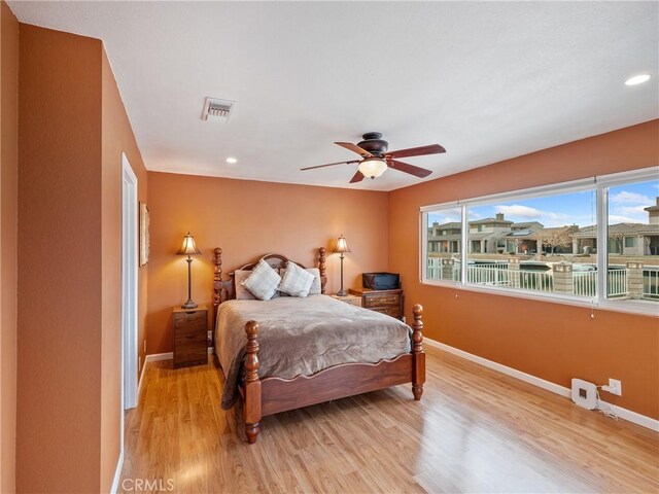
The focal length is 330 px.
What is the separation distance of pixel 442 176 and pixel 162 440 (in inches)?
173

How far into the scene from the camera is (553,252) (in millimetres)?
3480

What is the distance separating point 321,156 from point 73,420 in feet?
9.94

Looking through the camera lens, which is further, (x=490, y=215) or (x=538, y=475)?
(x=490, y=215)

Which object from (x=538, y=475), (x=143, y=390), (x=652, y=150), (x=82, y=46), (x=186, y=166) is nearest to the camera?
(x=82, y=46)

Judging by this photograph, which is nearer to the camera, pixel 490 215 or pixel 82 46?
pixel 82 46

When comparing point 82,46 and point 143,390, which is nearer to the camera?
point 82,46

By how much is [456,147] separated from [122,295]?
3.25 metres

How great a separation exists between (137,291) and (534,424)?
12.4 feet

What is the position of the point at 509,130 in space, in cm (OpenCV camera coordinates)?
(157, -102, 285)

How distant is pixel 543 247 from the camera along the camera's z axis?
11.8 feet

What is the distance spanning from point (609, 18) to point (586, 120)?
1.41 meters

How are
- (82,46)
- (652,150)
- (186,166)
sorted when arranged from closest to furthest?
(82,46) → (652,150) → (186,166)

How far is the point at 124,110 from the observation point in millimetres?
2355

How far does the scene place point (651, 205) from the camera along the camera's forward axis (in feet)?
8.83

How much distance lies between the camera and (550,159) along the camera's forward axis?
3.37m

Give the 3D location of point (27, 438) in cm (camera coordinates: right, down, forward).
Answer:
(-140, 89, 151)

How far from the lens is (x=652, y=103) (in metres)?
2.33

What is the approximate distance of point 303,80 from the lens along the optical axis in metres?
2.00

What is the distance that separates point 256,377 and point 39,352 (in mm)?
1358

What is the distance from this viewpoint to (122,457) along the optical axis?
2.20m

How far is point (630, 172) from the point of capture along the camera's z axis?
2.75 m

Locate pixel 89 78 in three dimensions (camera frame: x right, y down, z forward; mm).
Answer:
(-1197, -838, 1625)
